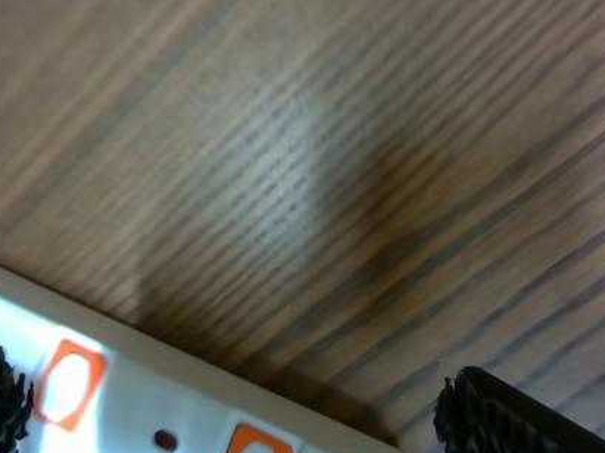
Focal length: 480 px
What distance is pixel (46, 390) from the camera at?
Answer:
4.8 inches
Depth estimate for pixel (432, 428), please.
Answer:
5.4 inches
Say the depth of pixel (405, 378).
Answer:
5.4 inches
